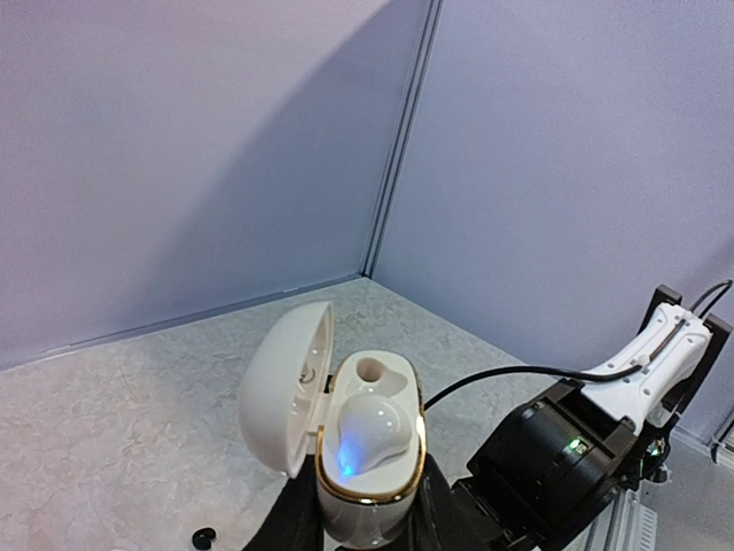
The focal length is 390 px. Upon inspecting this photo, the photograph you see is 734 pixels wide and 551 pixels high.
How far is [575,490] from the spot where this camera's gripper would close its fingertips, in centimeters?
14.7

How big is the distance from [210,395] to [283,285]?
1.309 feet

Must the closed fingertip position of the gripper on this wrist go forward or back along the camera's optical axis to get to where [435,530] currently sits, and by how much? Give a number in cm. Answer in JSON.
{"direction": "back", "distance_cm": 3.2}

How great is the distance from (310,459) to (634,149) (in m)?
0.852

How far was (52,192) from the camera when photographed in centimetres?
41.3

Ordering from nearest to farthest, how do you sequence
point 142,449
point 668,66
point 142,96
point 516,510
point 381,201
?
1. point 516,510
2. point 142,449
3. point 142,96
4. point 668,66
5. point 381,201

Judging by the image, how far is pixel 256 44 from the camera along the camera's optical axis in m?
0.567

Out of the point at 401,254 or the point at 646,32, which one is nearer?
the point at 646,32

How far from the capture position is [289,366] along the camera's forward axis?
0.258ft

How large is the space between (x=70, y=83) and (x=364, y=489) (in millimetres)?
570

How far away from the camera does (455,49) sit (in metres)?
0.851

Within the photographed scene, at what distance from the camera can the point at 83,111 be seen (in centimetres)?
40.5

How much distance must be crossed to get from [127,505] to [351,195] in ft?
2.601

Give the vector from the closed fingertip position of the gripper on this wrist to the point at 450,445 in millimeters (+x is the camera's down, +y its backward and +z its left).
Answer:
(205, -431, -127)

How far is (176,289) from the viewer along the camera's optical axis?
650 millimetres

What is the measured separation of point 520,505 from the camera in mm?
188

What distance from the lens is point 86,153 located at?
43.3cm

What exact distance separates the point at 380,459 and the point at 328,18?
782 mm

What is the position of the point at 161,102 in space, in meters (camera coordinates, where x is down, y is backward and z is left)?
(-0.249, -0.492, 0.301)

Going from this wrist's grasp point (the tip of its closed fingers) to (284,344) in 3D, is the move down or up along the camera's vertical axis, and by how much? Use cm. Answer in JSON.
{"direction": "up", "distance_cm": 3.6}

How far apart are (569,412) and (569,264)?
0.667 meters

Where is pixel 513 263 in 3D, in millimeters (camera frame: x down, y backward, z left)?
(-15, -861, -347)

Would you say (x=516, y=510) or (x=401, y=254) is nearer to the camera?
(x=516, y=510)

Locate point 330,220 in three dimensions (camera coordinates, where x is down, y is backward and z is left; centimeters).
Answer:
(-11.6, -91.9, 7.7)

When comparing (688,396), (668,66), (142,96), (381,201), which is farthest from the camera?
(381,201)

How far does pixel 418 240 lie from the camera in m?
1.010

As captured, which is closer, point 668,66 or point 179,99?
point 179,99
